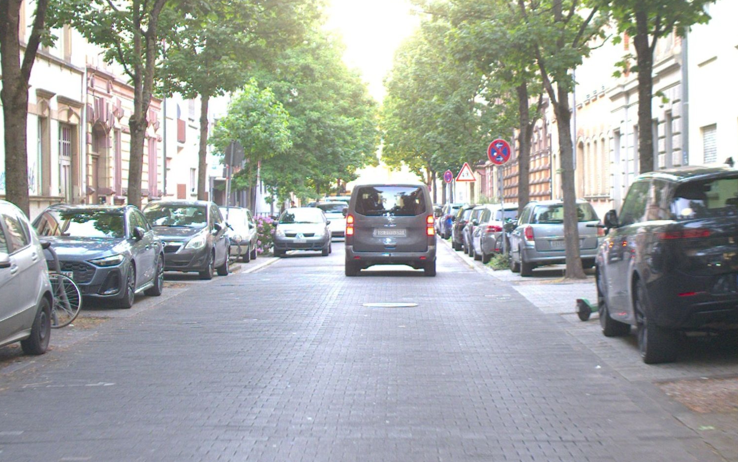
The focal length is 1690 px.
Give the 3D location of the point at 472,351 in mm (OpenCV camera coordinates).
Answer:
(1070, 1237, 17441)

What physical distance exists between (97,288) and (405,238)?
1098 cm

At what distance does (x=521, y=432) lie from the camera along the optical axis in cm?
1172

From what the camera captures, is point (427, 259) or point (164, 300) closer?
point (164, 300)

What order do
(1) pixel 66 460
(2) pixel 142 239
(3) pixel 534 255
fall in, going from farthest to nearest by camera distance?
(3) pixel 534 255 → (2) pixel 142 239 → (1) pixel 66 460

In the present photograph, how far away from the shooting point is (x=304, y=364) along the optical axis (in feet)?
52.6

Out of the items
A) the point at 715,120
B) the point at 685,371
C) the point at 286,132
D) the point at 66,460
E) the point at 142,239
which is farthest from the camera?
the point at 286,132

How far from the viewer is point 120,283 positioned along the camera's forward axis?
2340 centimetres

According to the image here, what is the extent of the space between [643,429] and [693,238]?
3.27 meters

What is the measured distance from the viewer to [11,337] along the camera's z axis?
51.2 ft

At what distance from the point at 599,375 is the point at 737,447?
4.46m

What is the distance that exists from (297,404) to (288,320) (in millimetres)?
8609

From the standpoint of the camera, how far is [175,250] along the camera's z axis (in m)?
26.7

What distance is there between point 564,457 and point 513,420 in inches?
62.9

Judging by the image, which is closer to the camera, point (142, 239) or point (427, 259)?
point (142, 239)

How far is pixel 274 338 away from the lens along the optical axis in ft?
62.4

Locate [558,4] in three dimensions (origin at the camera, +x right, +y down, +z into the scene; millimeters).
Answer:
(3560, -4221, 31702)

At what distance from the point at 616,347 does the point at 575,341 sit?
3.56ft

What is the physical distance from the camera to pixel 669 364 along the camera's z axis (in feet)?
50.1

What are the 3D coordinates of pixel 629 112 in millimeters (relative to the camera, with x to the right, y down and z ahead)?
(7789, -3519, 50443)

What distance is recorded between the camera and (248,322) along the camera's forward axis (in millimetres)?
21700

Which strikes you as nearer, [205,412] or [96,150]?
[205,412]

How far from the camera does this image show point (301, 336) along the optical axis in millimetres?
19277
